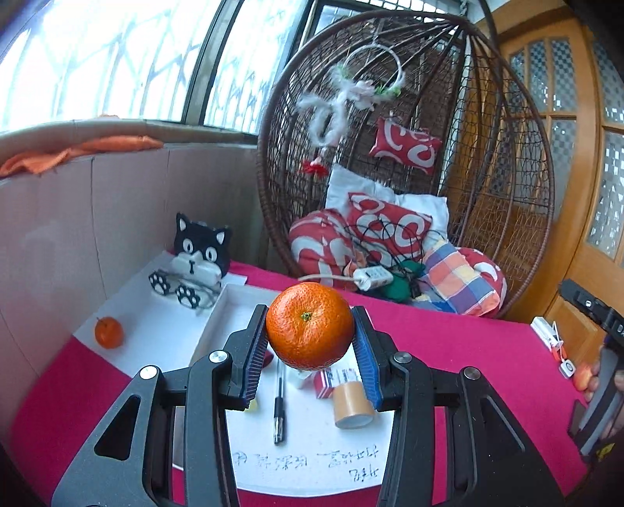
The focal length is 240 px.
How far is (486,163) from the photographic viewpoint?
0.852 metres

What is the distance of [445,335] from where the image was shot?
0.458 meters

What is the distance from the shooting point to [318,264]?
0.546 m

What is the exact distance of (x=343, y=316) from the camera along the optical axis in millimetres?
96

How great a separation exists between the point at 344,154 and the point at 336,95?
44.1 cm

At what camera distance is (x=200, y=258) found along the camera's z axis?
407mm

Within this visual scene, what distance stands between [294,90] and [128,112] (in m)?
0.469

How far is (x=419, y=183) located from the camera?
1.048 metres

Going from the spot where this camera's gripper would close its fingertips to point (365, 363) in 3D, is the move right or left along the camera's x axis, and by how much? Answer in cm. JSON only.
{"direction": "right", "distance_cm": 2.1}

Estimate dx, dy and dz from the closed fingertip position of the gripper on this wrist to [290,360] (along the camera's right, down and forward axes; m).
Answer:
(-0.007, 0.009, -0.039)

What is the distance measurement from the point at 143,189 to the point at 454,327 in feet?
2.421

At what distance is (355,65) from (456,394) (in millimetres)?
945

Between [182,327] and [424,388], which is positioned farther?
[182,327]

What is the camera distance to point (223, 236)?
38.9 centimetres

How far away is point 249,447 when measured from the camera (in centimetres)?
19.6

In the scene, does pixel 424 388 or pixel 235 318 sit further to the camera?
pixel 235 318

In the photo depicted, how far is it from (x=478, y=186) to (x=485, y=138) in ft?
0.810

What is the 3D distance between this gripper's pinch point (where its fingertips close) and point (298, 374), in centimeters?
19.0

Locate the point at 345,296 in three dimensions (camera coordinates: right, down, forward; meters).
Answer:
(0.082, 0.091, 0.520)

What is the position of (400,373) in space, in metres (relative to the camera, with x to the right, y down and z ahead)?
(0.031, 0.039, 0.069)

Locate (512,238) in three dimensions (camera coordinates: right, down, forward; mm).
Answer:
(791, -64, 675)

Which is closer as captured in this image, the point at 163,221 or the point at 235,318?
the point at 235,318

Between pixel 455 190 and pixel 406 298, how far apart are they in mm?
710

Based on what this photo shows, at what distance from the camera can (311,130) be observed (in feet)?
2.234

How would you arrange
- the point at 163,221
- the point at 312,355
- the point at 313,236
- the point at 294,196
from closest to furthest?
1. the point at 312,355
2. the point at 163,221
3. the point at 313,236
4. the point at 294,196

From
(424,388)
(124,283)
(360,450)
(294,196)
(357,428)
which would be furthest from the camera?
(294,196)

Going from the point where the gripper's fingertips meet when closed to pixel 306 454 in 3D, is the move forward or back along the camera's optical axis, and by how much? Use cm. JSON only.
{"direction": "forward", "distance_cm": 7.1}
